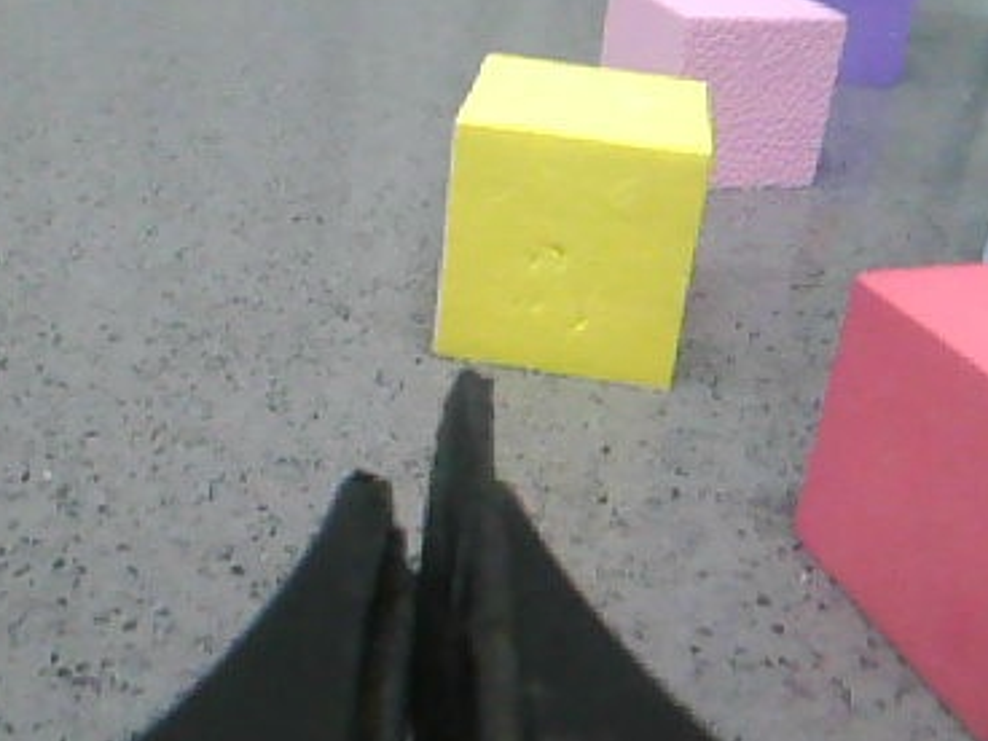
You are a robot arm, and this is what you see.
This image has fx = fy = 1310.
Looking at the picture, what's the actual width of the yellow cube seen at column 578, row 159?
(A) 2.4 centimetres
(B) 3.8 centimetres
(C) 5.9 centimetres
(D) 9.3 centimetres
C
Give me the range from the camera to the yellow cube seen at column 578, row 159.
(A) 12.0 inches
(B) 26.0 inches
A
